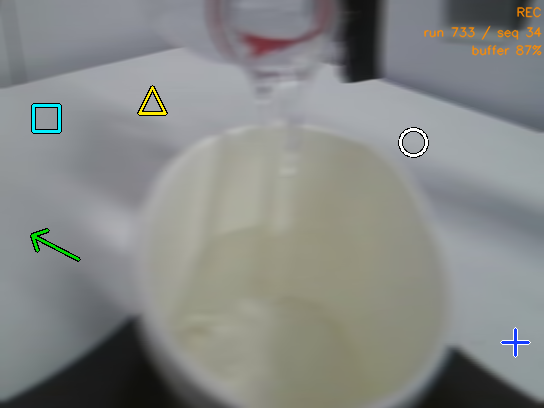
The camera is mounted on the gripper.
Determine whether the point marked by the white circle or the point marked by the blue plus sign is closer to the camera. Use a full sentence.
Between the point marked by the white circle and the point marked by the blue plus sign, the one closer to the camera is the point marked by the blue plus sign.

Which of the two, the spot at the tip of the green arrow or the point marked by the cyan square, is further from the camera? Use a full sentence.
Looking at the spot at the tip of the green arrow and the point marked by the cyan square, the one further back is the point marked by the cyan square.

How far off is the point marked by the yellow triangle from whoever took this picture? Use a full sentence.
Relative to the camera, the point marked by the yellow triangle sits at a depth of 410 millimetres.

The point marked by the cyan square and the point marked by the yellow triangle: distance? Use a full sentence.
The estimated distance from the point marked by the yellow triangle to the point marked by the cyan square is 98 millimetres.

